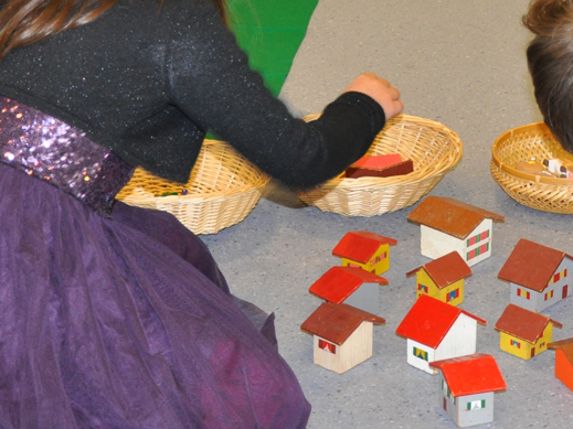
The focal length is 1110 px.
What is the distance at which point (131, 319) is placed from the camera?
1.18 metres

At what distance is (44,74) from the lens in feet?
3.64

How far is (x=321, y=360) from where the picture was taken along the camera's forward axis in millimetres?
1410

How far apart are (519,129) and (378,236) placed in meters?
0.40

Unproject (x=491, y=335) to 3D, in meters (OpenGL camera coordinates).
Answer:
(0.27, -0.16, -1.46)

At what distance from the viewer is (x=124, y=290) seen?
3.87ft

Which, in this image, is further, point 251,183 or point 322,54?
point 322,54

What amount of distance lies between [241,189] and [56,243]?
19.3 inches

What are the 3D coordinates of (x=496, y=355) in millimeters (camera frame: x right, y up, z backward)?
(271, -183, -1426)

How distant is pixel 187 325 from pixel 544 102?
1.51 feet

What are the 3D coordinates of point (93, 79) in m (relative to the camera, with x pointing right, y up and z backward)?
(-0.19, 0.13, -1.11)

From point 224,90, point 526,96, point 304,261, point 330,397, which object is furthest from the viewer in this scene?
point 526,96

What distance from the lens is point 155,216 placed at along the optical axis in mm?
1430

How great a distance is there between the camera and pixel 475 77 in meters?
2.15

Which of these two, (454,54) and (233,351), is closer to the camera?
(233,351)

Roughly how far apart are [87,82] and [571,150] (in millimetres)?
524

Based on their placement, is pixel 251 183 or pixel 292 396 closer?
pixel 292 396

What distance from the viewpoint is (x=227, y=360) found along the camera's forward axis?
1231 millimetres

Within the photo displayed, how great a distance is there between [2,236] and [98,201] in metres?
0.11

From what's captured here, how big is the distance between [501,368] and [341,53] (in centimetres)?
104

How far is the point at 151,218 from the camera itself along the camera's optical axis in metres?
1.42

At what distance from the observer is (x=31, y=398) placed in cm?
113

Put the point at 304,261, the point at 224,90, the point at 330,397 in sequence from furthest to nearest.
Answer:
the point at 304,261 → the point at 330,397 → the point at 224,90
